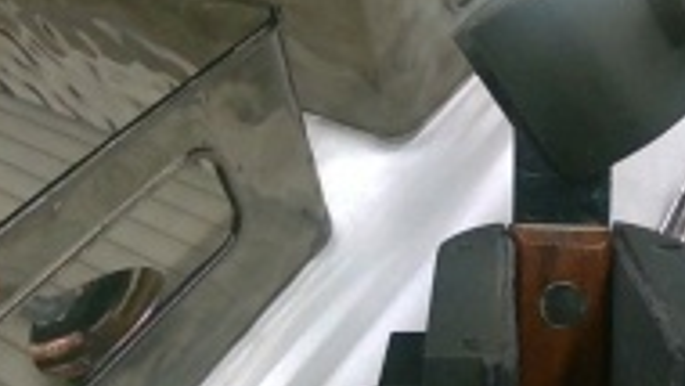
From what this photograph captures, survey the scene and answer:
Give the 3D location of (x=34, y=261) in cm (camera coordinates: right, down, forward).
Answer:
(-5.7, 1.3, 16.1)

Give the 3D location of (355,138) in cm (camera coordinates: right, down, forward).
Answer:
(0.6, -1.9, 27.8)

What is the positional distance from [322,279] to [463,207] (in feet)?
0.16

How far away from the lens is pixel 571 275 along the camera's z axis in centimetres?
8.7

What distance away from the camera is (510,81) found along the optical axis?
0.272 feet

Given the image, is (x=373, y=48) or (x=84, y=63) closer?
(x=373, y=48)

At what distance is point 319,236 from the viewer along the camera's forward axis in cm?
23.8

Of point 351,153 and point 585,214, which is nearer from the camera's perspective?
point 585,214

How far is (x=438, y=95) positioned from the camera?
0.28 metres

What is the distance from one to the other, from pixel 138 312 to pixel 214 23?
76mm

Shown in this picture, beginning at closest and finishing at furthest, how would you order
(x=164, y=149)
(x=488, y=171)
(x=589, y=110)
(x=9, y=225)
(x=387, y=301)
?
(x=589, y=110)
(x=9, y=225)
(x=164, y=149)
(x=387, y=301)
(x=488, y=171)

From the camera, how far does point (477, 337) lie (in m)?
0.07

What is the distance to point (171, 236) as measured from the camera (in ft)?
0.68

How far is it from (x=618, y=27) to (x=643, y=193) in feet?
0.56

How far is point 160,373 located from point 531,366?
13.1cm

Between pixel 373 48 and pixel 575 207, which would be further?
pixel 373 48

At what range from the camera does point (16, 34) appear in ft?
0.95

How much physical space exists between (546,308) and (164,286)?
129mm

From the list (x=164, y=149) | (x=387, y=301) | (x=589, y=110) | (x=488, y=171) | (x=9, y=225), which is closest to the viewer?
(x=589, y=110)

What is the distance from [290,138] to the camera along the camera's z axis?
8.31 inches

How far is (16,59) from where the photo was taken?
0.999ft

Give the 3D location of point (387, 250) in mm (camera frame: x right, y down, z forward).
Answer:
(14, 18, 237)

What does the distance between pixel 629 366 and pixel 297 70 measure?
20.5cm
